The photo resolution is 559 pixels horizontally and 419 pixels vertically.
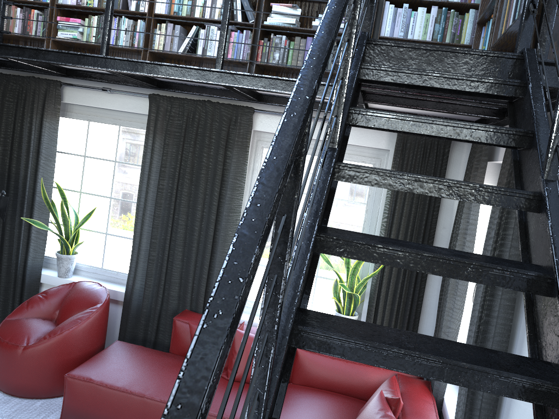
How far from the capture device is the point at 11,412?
11.0 ft

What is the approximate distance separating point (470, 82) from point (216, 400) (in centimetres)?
260

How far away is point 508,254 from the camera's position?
217 cm

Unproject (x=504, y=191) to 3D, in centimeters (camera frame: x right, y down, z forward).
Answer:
(59, 0, 126)

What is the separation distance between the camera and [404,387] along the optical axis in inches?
129

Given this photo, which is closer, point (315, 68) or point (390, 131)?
point (315, 68)

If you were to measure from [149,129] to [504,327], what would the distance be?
3117mm

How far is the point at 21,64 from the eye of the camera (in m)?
4.42

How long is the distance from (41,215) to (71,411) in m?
1.85

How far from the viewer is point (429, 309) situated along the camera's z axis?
3832mm

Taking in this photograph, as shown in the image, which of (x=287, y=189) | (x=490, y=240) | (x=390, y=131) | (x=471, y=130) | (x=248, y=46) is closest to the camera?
(x=287, y=189)

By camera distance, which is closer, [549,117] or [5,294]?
[549,117]

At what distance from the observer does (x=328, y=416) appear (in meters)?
3.17

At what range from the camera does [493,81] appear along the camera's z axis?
1592 mm

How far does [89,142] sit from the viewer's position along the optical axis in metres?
4.54

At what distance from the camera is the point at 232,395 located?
3.30 m

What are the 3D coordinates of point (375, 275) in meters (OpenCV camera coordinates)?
(0.76, 0.67, 3.81)

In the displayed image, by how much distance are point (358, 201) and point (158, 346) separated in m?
2.16

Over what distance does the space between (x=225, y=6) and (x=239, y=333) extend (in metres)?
2.28

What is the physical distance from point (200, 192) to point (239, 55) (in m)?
1.16

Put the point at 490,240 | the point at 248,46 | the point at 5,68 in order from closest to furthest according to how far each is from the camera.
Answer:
the point at 490,240 → the point at 248,46 → the point at 5,68

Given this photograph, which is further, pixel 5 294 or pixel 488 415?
pixel 5 294

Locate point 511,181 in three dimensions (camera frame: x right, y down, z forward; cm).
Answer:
(106, -4, 220)
